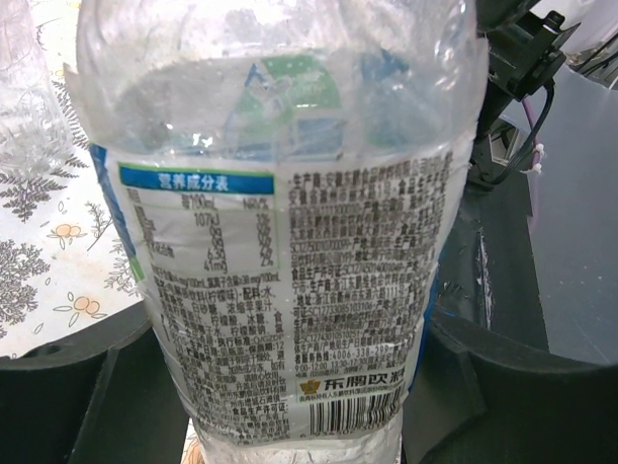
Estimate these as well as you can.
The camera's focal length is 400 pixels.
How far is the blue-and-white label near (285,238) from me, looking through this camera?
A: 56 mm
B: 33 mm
A
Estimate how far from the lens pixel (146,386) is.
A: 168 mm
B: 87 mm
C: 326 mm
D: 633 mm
B
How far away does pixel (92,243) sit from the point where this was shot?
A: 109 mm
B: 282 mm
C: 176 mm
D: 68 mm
B
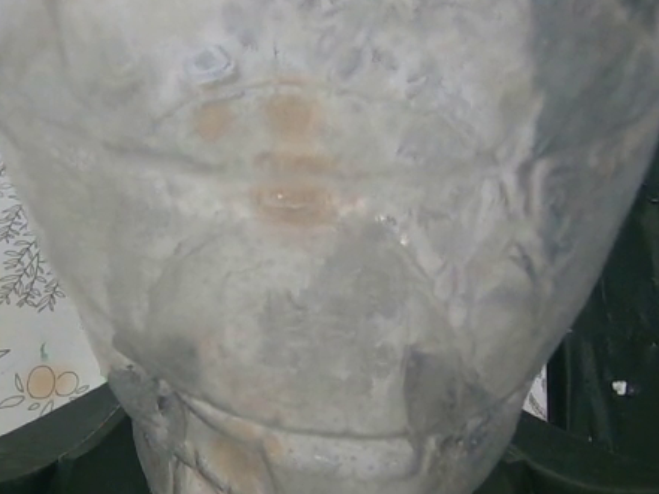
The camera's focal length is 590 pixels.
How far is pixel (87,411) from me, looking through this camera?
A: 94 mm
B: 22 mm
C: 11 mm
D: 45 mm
A
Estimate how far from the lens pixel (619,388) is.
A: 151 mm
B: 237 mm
B
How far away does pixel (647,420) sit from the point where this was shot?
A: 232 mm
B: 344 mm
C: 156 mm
A
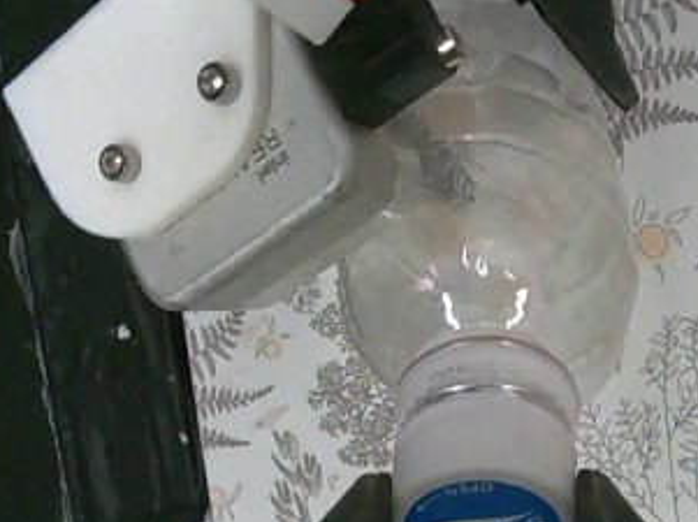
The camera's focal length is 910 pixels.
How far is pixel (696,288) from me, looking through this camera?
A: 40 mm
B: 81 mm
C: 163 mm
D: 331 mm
D
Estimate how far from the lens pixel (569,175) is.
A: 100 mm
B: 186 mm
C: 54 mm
B
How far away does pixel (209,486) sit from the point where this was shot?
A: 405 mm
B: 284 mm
A
